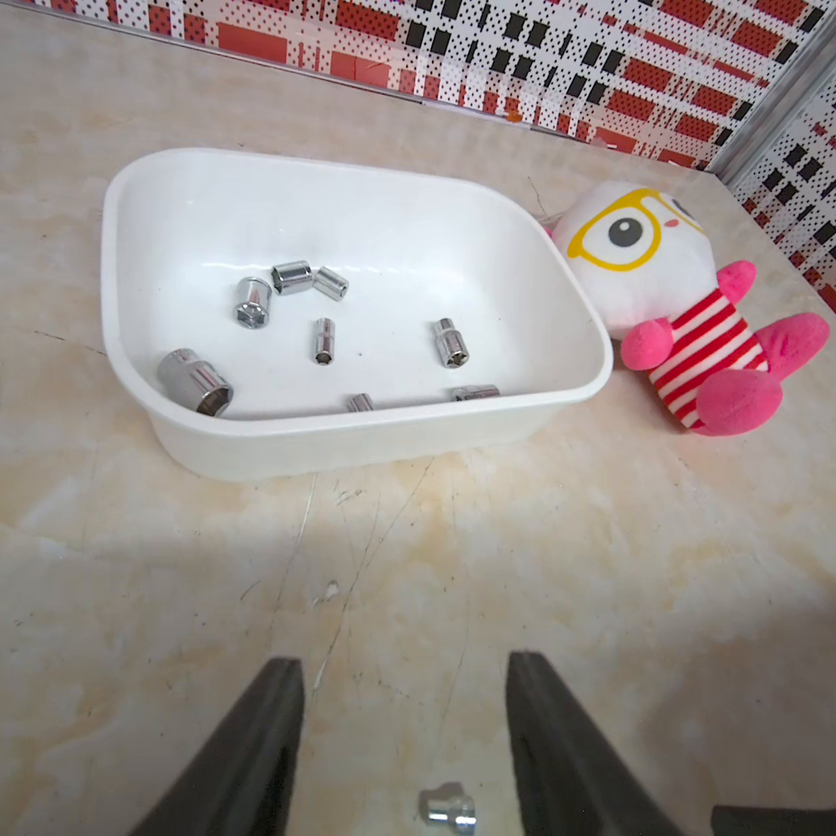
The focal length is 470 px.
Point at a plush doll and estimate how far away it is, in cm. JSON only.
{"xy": [630, 239], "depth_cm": 31.8}
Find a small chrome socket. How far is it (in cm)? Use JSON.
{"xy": [453, 352], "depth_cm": 29.6}
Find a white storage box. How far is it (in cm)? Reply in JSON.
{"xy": [435, 248], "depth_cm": 33.0}
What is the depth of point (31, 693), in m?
0.164
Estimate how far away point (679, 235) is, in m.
0.313
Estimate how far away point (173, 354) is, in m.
0.225
